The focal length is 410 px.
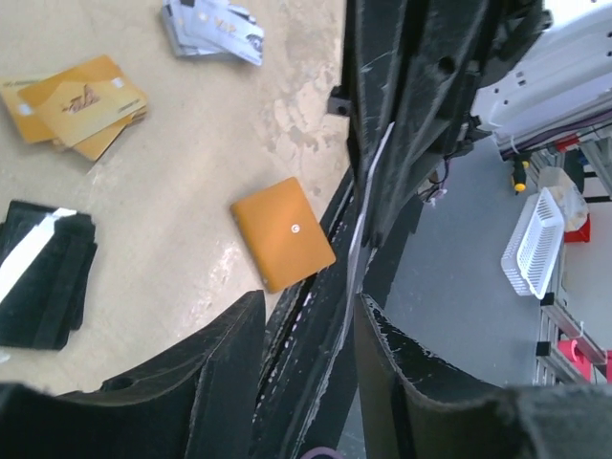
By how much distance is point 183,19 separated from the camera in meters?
0.438

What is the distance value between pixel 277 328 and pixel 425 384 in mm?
387

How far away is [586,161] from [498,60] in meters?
1.261

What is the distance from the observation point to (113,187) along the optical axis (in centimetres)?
37.7

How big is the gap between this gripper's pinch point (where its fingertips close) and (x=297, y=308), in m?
0.322

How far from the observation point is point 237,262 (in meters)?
0.435

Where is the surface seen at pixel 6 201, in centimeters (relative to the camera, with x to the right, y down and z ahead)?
(-23.0, -2.2, 32.7)

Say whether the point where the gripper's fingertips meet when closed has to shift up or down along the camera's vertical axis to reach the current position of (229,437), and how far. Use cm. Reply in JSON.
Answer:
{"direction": "down", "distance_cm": 2.0}

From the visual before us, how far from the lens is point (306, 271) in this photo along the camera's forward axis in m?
0.444

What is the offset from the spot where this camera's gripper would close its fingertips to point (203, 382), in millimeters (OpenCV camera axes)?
(-19, 2, -73)

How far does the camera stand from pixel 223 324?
109 mm

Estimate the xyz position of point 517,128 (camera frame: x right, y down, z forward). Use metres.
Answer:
(0.440, -0.209, 0.825)

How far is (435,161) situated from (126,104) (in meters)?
0.294

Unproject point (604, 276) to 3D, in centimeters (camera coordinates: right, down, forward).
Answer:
(194.1, 30.7, 253.3)

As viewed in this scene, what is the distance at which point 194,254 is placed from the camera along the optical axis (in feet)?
1.337

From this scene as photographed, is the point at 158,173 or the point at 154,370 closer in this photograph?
the point at 154,370

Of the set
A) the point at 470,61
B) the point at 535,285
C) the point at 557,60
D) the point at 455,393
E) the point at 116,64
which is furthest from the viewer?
the point at 535,285

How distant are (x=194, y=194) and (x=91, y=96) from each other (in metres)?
0.123

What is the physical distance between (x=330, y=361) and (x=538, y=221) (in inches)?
24.99

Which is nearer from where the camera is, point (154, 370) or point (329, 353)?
point (154, 370)

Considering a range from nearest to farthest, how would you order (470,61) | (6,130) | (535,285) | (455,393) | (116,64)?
1. (455,393)
2. (470,61)
3. (6,130)
4. (116,64)
5. (535,285)

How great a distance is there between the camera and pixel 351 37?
19.1 cm

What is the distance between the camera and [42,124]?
336 mm

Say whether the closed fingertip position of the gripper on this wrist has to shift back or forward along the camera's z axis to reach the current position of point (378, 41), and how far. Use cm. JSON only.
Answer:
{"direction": "forward", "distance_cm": 2.5}

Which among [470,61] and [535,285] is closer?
[470,61]

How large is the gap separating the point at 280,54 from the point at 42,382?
446mm

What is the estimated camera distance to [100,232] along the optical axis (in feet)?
1.187
